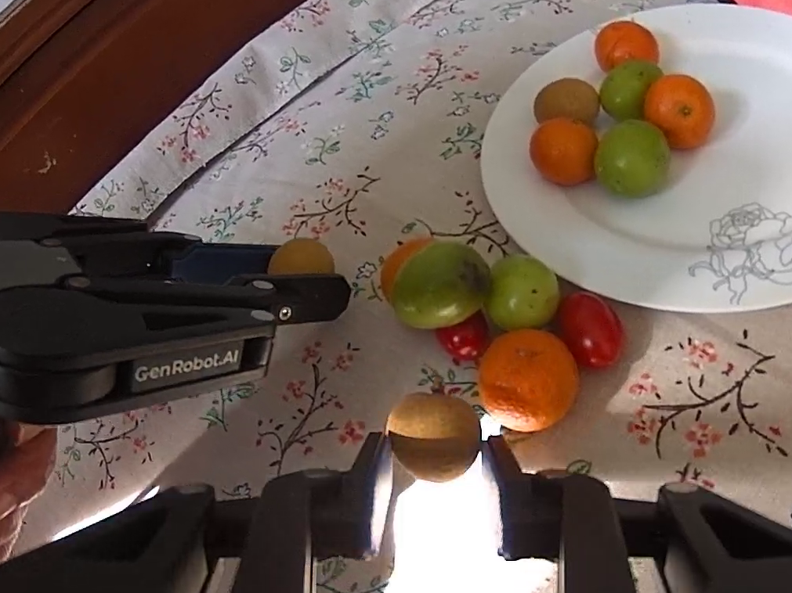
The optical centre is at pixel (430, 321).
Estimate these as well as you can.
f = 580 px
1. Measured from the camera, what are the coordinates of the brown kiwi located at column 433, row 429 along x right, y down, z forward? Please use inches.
(0.0, 1.1, 5.5)
